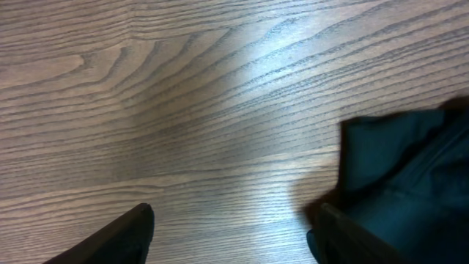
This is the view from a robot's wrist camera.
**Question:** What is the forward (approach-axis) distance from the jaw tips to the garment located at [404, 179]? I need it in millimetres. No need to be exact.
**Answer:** 107 millimeters

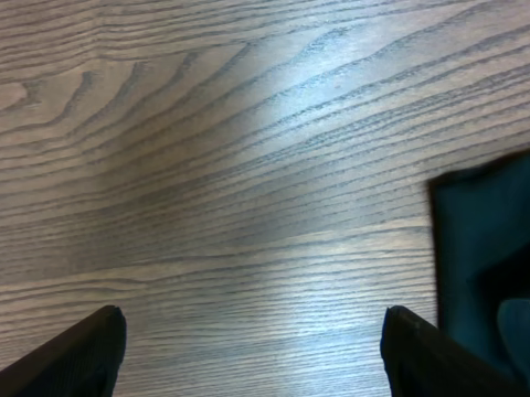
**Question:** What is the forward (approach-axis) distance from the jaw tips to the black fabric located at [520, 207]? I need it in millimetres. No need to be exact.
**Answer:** 127 millimeters

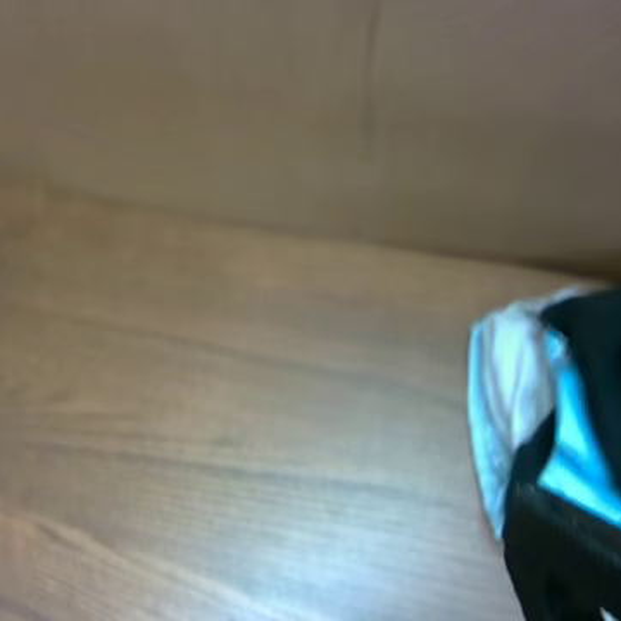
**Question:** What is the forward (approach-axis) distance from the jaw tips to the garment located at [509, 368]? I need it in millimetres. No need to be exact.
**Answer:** 329 millimeters

